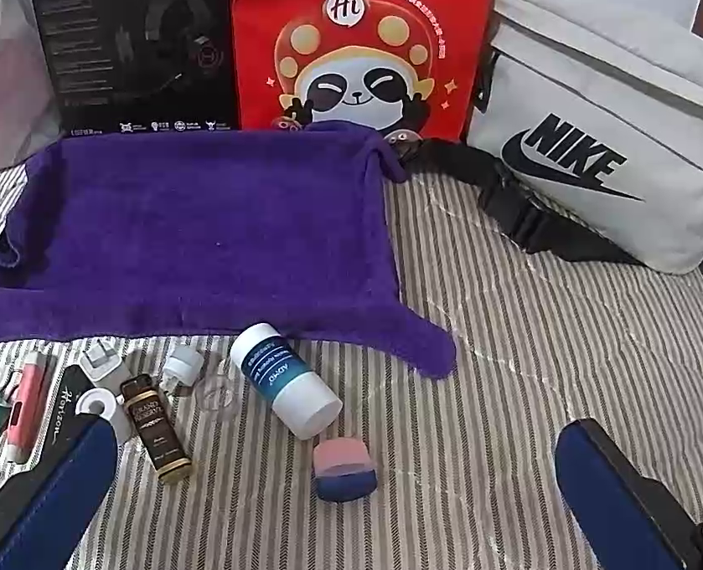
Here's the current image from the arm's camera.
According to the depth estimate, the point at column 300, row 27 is 16.4 inches from the camera.
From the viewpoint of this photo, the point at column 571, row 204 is 17.6 inches away.
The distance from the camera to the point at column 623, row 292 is 16.3 inches.
